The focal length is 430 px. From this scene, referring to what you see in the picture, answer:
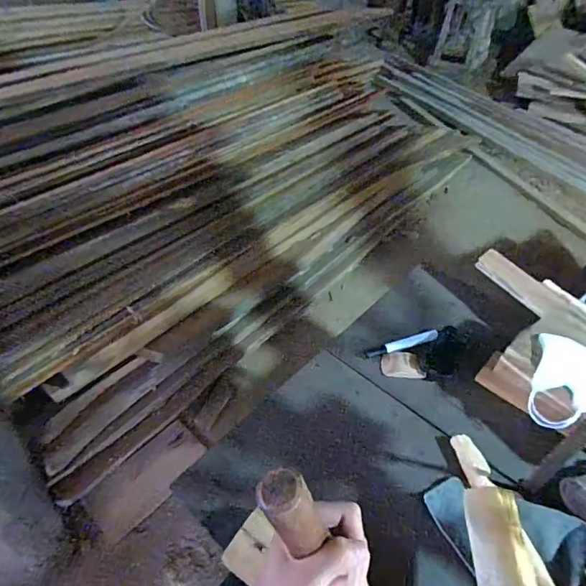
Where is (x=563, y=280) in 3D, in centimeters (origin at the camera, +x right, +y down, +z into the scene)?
(101.8, -4.7, 163.2)

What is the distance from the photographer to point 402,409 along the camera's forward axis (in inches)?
25.78

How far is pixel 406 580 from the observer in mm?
499

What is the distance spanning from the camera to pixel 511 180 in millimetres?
2314

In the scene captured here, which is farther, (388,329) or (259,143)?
(259,143)

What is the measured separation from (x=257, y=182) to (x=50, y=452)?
101.3cm

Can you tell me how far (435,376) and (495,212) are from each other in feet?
6.346

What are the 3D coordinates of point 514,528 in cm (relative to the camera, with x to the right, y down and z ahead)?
(23.0, 24.4, 44.9)

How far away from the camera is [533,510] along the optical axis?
0.575 metres

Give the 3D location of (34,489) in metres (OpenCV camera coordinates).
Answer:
(-0.646, 0.490, 1.081)

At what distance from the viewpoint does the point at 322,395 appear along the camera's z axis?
0.664 meters

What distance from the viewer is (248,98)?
151.4cm

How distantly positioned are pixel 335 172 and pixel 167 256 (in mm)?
776

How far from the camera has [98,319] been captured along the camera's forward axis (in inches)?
48.01

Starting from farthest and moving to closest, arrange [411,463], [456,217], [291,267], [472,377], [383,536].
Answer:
[456,217] → [291,267] → [472,377] → [411,463] → [383,536]

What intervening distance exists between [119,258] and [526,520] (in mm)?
1160

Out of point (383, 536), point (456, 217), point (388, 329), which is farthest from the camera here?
point (456, 217)

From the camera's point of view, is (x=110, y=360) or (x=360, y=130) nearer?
(x=110, y=360)

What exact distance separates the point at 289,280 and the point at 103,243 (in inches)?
24.82

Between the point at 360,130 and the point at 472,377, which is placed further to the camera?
the point at 360,130

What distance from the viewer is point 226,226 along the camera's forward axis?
1458mm

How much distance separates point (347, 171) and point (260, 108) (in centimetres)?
45.9

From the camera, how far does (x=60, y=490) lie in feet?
3.626
